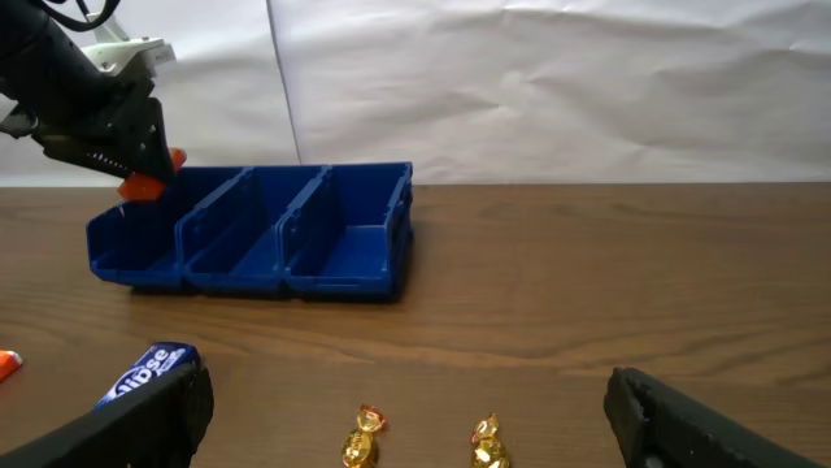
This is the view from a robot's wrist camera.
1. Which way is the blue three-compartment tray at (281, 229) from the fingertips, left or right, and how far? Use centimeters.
left: 11.9 cm
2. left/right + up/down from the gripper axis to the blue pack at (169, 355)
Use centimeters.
left: 18.5 cm; down: 15.3 cm
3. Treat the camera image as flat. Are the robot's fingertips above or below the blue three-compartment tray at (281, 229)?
below
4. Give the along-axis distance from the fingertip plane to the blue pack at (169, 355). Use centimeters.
16.0 cm
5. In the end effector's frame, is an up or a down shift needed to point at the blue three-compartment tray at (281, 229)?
down
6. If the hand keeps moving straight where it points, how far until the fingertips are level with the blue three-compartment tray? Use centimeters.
25.1 cm
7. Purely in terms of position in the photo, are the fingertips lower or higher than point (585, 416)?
higher
